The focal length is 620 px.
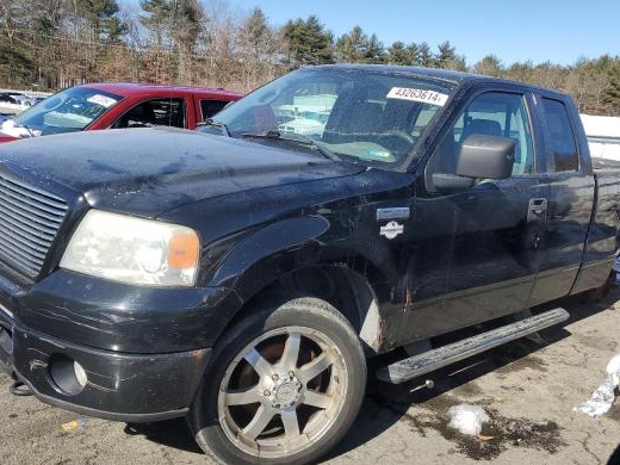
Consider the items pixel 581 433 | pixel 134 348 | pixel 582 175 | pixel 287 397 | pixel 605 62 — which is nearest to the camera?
pixel 134 348

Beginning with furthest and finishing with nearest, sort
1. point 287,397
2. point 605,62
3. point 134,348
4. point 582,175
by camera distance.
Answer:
point 605,62
point 582,175
point 287,397
point 134,348

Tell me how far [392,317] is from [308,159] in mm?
920

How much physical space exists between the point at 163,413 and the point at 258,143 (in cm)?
163

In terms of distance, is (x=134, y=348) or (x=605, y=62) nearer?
(x=134, y=348)

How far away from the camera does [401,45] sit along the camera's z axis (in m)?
68.6

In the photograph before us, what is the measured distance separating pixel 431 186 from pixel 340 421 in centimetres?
127

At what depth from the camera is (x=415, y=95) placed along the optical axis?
3555 mm

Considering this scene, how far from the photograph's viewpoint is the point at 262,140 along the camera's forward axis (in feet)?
11.8

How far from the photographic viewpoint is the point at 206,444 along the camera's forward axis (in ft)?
8.59

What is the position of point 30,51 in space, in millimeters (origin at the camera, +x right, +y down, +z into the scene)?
(-22534, -14549, 50873)

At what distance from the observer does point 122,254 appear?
2.37 meters

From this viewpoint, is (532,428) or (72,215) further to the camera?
(532,428)

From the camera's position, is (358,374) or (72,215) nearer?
(72,215)

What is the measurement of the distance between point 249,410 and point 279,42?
2007 inches

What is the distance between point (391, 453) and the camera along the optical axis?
3.15 m

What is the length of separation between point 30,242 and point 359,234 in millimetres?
1412

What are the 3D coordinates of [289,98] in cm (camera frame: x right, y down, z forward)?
(-13, -86, 401)

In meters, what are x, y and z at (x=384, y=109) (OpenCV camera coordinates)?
(0.42, -0.70, 3.54)

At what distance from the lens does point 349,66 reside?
4143mm

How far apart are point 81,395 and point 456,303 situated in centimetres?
208

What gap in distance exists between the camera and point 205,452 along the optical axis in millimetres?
2683

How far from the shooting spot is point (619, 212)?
494cm
